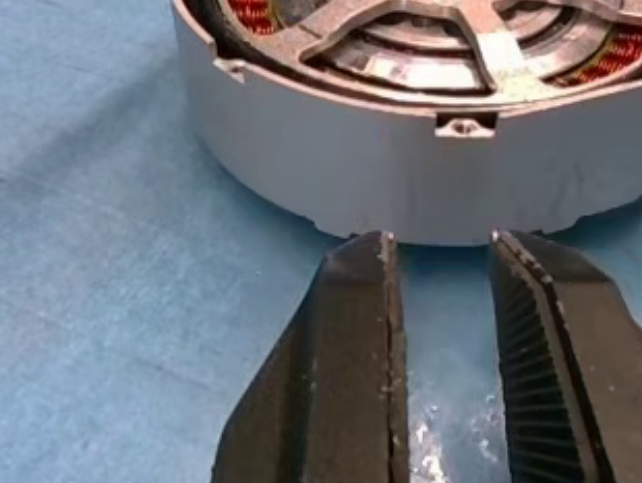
Q: Could you tell me how far apart point (353, 251) and the rotor at pixel (446, 9) really are? Measure in mm.
A: 61
Q: What distance is point (353, 251) from the camera at? Measure in mm.
A: 93
Q: Point (587, 135) and point (616, 341): distance? Measure in mm.
A: 52
Q: Which would the camera see as farther away: point (576, 9) or point (471, 351)?
A: point (576, 9)
Q: camera to the rotor at pixel (446, 9) distance pls
Measure in mm.
A: 135
